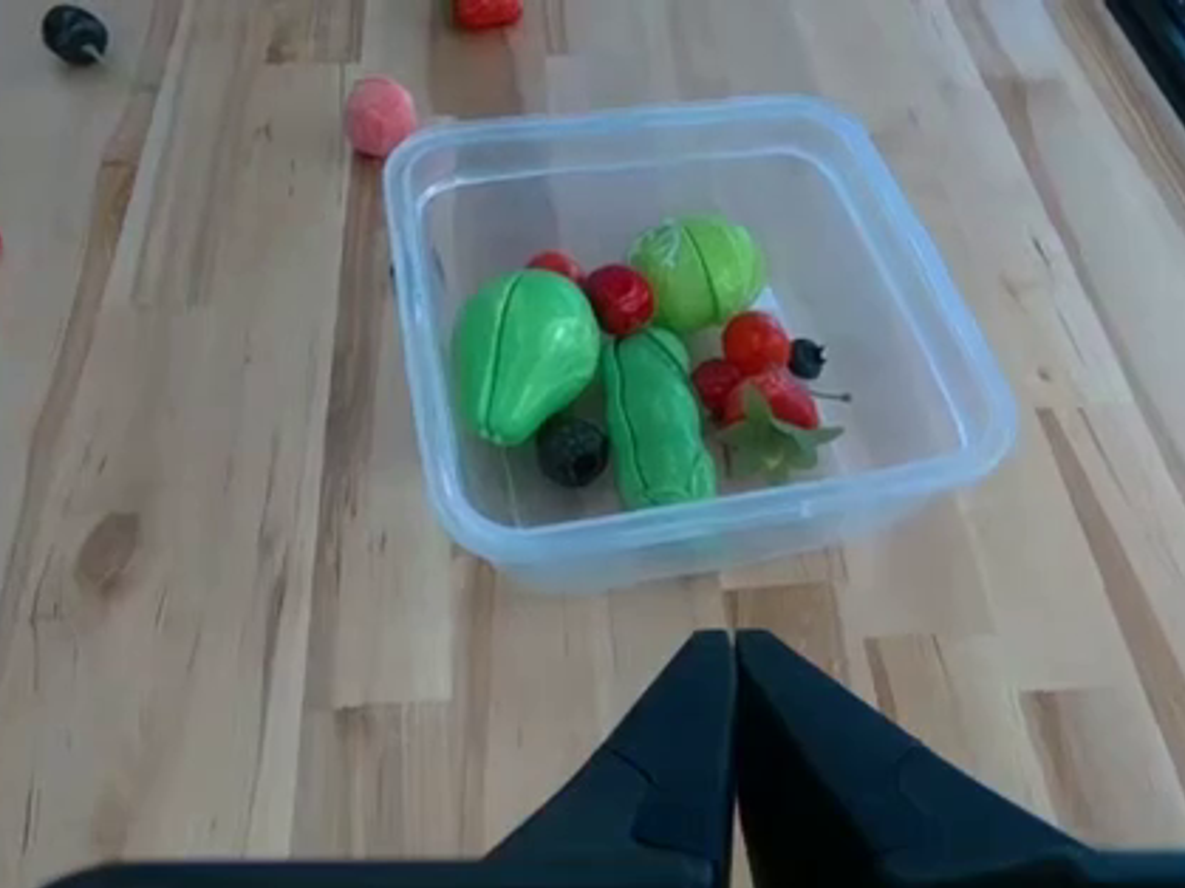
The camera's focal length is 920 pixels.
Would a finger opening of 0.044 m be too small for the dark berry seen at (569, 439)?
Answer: No
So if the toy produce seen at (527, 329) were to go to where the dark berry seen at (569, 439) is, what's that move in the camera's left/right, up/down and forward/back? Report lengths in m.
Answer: Right 0.013 m / down 0.035 m / forward 0.013 m
